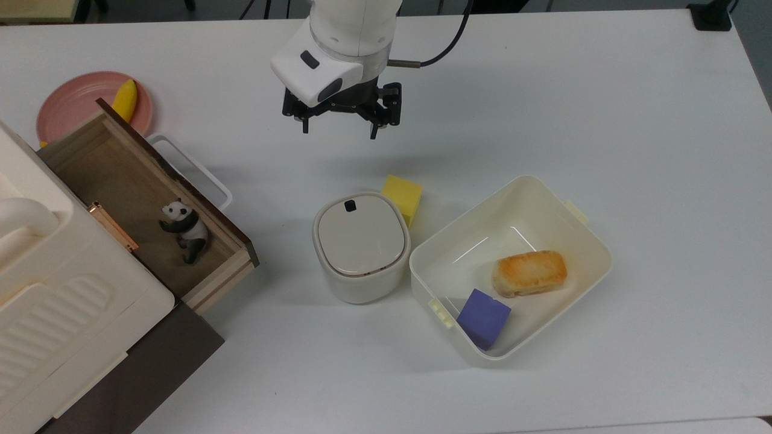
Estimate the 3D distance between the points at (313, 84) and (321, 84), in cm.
0.7
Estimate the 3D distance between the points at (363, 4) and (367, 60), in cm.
8.0
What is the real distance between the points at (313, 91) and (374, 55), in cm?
7.0
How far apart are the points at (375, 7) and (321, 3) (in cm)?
5.1
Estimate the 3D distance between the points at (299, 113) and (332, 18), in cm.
21.6
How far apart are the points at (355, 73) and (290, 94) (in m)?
0.130
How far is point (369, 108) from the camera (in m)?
0.688
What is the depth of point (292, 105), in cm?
66.6
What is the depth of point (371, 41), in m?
0.516
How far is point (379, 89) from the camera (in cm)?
65.7
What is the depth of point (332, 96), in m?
0.609
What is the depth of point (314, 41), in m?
0.538
